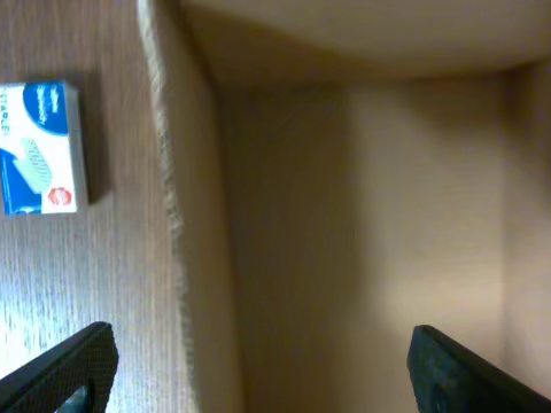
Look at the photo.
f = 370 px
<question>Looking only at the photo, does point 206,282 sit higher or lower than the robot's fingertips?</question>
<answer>higher</answer>
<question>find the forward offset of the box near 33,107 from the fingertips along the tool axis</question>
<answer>7.6 cm</answer>
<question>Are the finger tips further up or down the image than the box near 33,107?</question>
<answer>down</answer>
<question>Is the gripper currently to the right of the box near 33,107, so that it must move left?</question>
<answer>yes</answer>
